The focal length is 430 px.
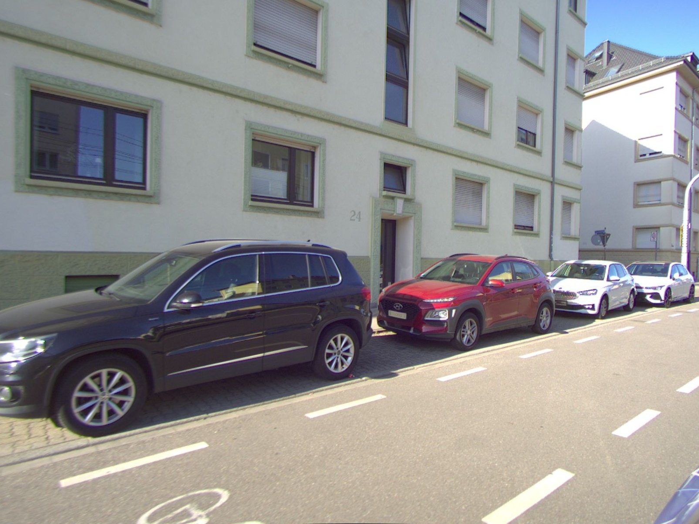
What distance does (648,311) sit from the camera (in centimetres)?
1210

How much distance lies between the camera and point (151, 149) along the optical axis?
7.88 meters

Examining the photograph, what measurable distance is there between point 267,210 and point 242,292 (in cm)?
438

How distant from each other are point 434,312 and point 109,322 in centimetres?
489

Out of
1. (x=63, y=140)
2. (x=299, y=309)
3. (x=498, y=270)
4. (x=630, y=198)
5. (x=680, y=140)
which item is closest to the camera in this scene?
(x=299, y=309)

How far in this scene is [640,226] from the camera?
30.3 metres

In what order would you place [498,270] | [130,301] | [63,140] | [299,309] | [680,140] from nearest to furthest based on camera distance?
1. [130,301]
2. [299,309]
3. [498,270]
4. [63,140]
5. [680,140]

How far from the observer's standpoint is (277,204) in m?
9.46

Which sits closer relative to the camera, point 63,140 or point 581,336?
point 581,336

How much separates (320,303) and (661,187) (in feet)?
108

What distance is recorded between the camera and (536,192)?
17.0 m

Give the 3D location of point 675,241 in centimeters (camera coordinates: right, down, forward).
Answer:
(2160, -128, 2836)

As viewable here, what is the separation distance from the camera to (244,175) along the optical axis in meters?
9.02

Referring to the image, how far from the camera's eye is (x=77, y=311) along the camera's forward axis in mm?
3821

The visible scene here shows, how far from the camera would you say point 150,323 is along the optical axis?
13.0ft

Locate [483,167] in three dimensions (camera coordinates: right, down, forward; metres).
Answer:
(4.50, -3.06, 14.40)

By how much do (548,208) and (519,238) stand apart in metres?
2.39

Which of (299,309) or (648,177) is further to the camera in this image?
(648,177)

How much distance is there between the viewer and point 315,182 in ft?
33.8

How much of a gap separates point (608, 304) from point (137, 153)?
1155cm

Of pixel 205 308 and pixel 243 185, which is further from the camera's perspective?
pixel 243 185

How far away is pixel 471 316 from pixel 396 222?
18.8 ft

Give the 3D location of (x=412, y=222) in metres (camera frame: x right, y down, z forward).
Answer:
(1.79, -1.07, 12.30)
